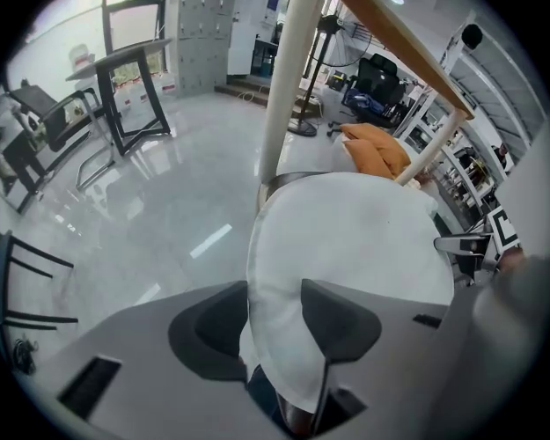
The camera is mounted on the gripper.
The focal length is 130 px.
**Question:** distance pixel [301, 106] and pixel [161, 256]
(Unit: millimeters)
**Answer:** About 2219 millimeters, straight-line.

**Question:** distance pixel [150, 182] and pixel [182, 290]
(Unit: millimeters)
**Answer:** About 677 millimeters, straight-line.

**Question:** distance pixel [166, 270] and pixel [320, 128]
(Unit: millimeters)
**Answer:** About 1980 millimeters, straight-line.

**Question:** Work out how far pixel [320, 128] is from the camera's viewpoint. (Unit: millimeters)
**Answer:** Roughly 1438 millimeters from the viewpoint.

